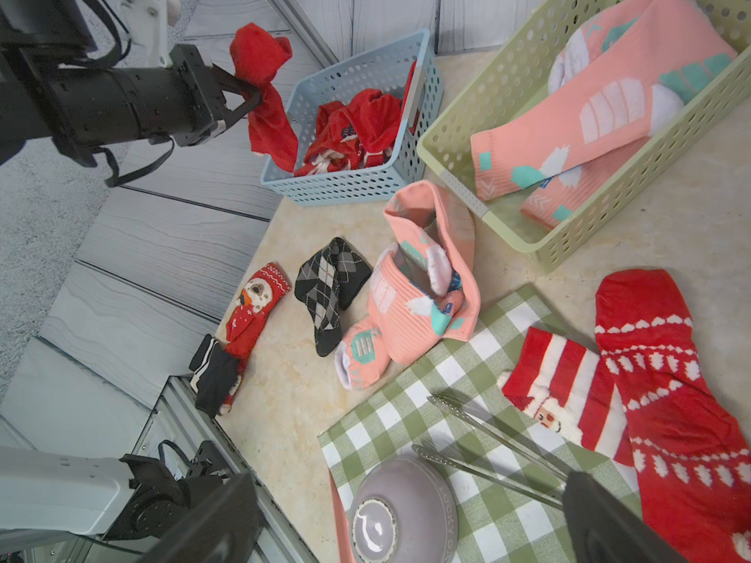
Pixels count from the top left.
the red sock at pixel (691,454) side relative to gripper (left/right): right
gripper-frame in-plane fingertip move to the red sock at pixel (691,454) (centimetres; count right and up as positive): [20.9, -11.4]
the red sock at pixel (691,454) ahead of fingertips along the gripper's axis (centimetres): 10.3
